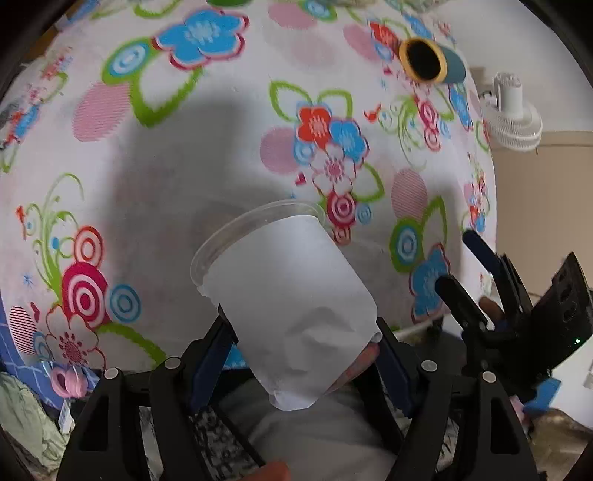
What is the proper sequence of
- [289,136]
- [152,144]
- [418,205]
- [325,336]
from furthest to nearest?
[418,205]
[289,136]
[152,144]
[325,336]

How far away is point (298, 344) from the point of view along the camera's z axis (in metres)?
0.089

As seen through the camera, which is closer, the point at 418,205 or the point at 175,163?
the point at 175,163

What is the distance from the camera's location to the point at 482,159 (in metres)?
0.266

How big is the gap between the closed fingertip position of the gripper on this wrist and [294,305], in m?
0.044

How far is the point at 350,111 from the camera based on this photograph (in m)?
0.166

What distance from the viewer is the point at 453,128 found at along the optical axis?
0.739 feet

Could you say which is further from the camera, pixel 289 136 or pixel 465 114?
pixel 465 114

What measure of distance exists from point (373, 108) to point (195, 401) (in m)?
0.248

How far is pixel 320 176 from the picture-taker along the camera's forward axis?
166 mm

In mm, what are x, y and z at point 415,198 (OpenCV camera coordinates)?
(119, -62, 206)

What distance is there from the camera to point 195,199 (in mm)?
136

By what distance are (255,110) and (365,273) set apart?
0.529ft

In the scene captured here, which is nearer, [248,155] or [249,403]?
[248,155]

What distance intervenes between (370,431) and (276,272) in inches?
13.29

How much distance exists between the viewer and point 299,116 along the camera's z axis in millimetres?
152

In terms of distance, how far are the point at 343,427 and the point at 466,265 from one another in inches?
11.82

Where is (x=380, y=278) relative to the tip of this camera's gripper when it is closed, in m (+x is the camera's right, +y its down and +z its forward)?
(0.076, -0.017, 0.070)

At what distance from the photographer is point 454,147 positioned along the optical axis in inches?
9.00

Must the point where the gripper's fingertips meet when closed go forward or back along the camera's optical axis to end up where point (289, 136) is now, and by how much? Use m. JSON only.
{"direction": "forward", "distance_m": 0.022}

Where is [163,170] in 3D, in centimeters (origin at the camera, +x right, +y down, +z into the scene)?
(-9.0, -5.9, 12.4)

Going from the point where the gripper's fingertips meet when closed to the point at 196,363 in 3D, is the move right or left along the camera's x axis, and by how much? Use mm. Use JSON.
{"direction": "left", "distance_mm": 39}

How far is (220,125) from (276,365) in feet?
0.503

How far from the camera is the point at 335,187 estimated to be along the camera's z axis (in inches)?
6.76

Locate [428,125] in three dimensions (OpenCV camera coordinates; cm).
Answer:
(15.5, -15.9, 20.5)

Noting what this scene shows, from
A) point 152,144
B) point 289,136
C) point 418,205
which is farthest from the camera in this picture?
point 418,205

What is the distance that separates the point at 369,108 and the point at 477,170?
23.4 cm
